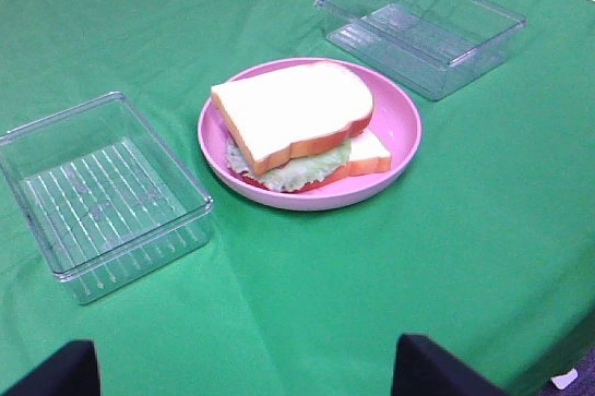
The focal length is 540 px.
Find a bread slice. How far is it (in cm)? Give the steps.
Position in the image: (297, 110)
Opposite edges: (230, 133), (364, 83)
Span in pixels = sqrt((364 - 230)^2 + (133 - 83)^2) = 143 px
Real span: about 14.0 cm
Depth = focal length * real span / span in pixels = 540 * 14.0 / 143 = 52.9 cm
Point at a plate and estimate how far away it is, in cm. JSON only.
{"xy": [396, 126], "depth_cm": 52.6}
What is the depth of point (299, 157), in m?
0.49
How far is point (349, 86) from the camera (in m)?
0.52
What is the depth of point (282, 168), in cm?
48.1
